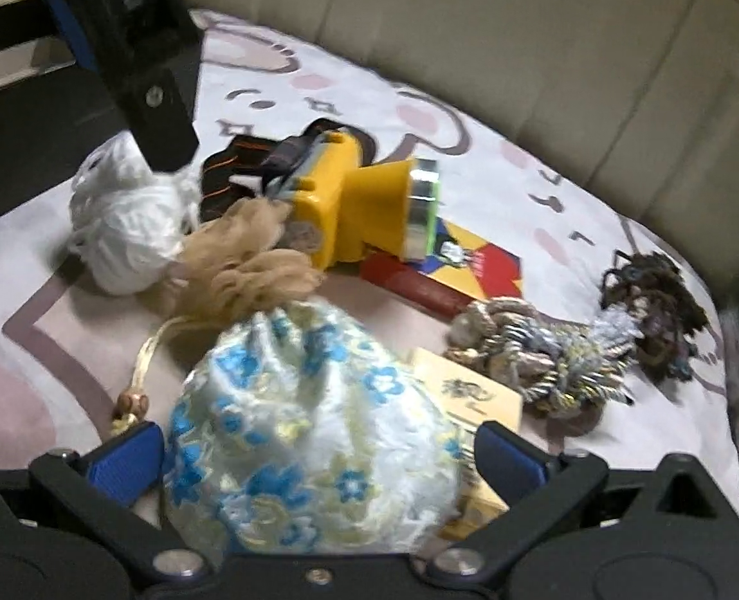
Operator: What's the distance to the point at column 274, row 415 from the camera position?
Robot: 12.9 cm
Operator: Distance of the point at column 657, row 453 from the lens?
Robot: 24.1 cm
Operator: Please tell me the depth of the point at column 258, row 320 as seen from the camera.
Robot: 16.5 cm
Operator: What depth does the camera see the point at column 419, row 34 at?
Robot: 46.3 cm
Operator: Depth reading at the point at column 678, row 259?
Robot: 43.5 cm
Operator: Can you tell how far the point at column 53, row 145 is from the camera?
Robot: 20.0 cm
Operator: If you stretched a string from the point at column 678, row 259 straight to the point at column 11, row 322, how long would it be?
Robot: 55.6 cm
